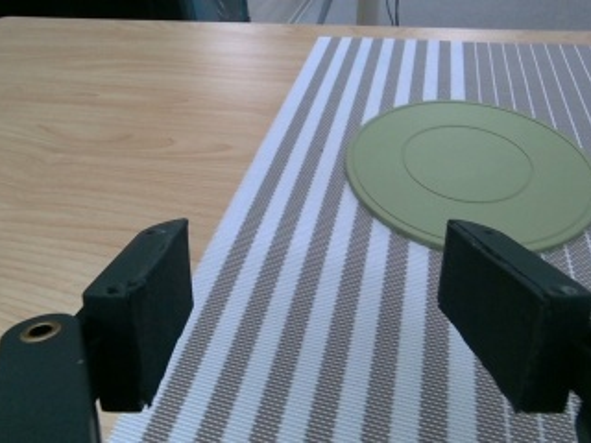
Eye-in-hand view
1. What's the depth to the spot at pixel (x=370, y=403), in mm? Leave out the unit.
176
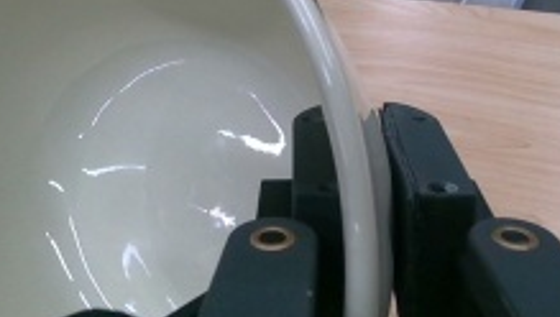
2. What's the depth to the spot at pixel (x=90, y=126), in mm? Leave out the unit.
179
